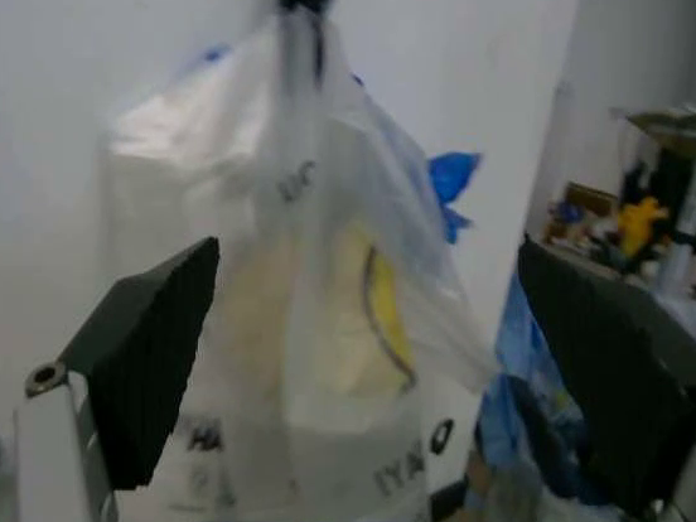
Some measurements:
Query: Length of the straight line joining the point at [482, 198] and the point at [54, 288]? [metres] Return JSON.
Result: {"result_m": 0.567}
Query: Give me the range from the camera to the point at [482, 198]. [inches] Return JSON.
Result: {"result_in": 25.7}
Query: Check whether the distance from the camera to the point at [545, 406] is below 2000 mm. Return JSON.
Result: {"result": true}
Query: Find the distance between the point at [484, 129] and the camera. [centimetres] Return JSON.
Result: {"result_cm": 61.3}
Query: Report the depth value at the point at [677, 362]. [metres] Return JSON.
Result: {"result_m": 0.080}
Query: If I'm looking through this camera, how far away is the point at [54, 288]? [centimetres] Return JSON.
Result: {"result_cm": 30.5}
